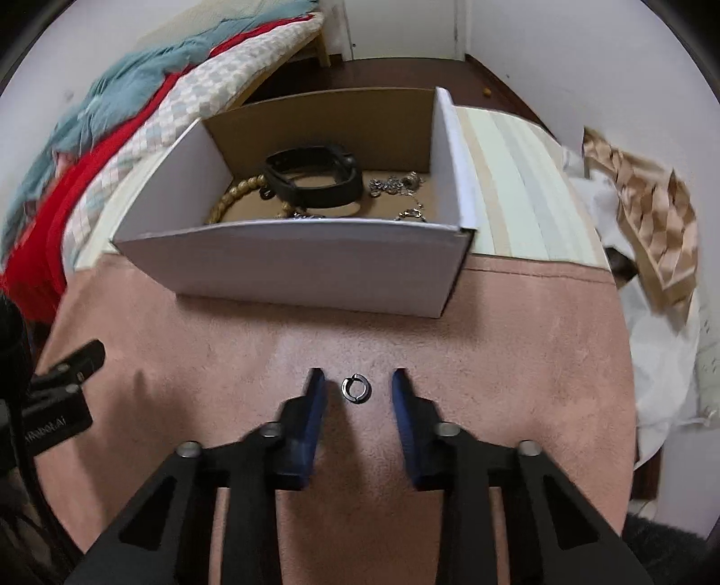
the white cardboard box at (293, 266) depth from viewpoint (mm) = 111
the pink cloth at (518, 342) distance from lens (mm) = 128
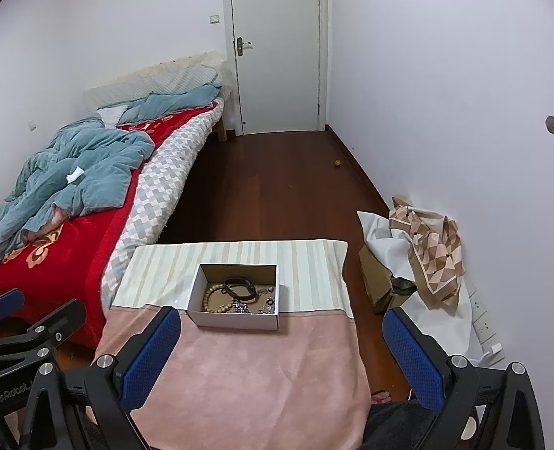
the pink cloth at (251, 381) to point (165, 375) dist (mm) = 180
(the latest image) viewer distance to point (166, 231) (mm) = 1367
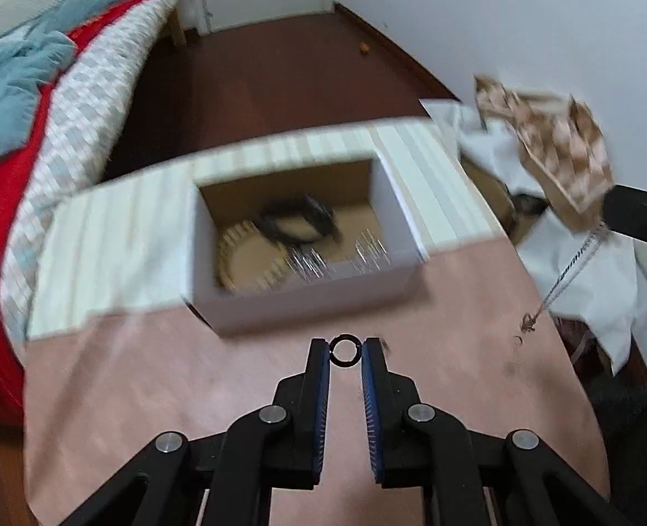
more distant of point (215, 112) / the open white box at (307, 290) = point (215, 112)
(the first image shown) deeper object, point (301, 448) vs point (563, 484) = point (301, 448)
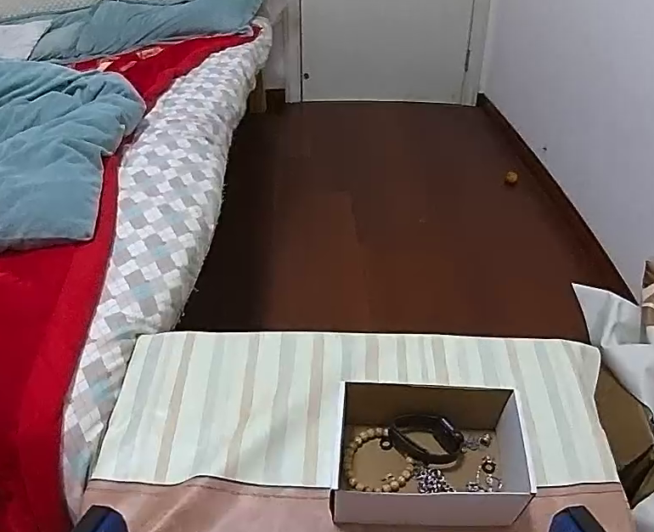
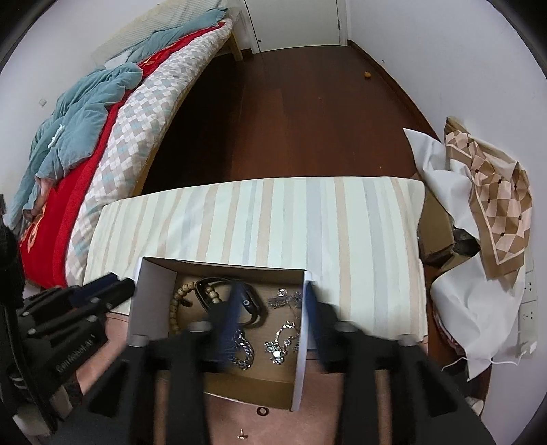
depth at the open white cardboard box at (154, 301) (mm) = 211
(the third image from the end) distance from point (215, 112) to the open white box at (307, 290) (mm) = 1227
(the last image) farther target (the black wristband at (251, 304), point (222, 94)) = point (222, 94)
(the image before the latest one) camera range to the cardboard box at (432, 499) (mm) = 404
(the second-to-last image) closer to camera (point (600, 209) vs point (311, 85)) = point (600, 209)
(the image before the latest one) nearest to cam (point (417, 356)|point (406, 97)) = point (417, 356)
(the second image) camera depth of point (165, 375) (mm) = 387
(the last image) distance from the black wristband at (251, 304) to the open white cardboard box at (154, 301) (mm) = 119
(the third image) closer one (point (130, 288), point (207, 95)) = point (130, 288)
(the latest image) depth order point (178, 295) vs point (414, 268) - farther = point (178, 295)
